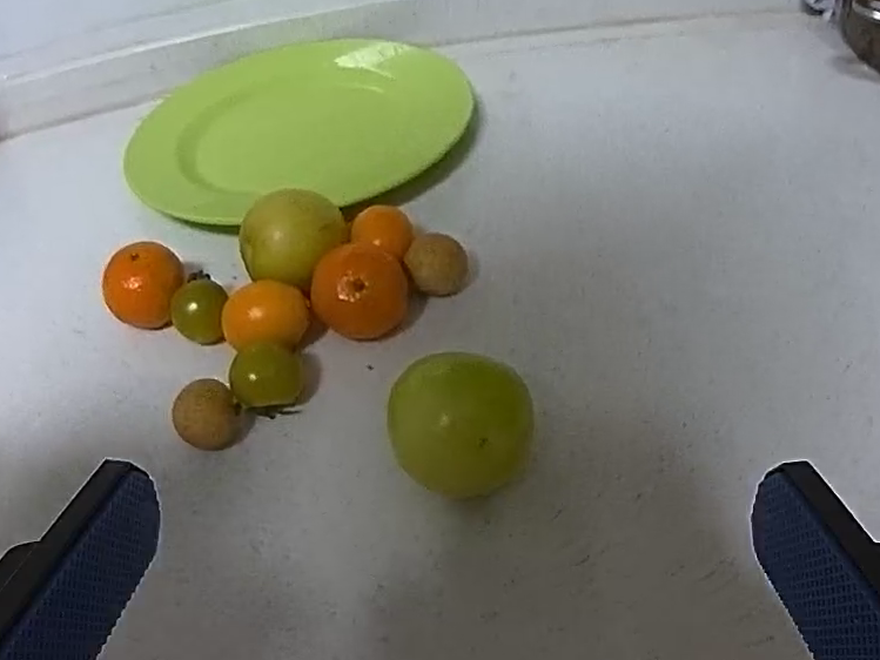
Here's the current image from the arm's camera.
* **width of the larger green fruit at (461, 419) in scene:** 0.05 meters
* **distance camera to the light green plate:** 0.45 meters
